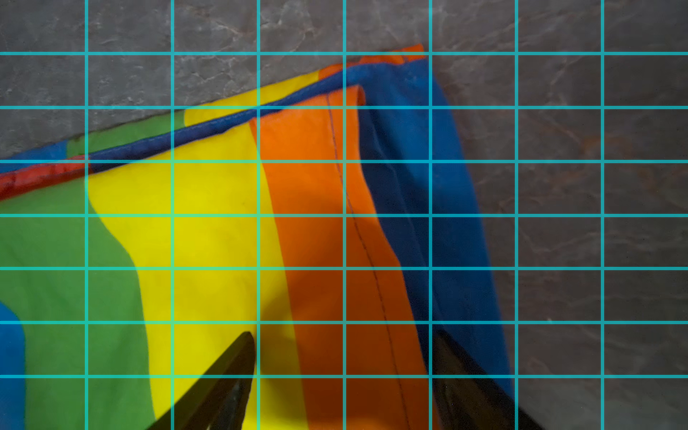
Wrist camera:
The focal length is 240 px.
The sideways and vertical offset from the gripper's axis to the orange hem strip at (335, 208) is 0 millimeters to the left and 49 millimeters up.
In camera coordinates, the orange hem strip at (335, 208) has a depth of 85 millimeters.
